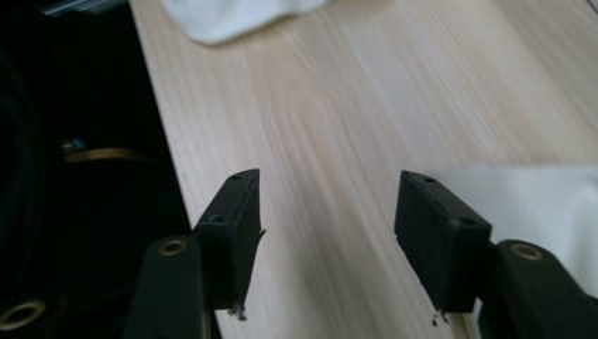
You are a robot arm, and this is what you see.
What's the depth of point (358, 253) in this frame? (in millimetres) The camera is 133mm from point (358, 253).
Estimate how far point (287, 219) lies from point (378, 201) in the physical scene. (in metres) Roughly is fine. roughly 0.04m
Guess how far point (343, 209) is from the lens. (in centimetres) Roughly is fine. I'd estimate 14cm.
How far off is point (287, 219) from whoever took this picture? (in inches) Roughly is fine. Approximately 6in.
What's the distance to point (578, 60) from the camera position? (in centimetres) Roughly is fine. About 15cm from the camera.
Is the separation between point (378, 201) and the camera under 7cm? no
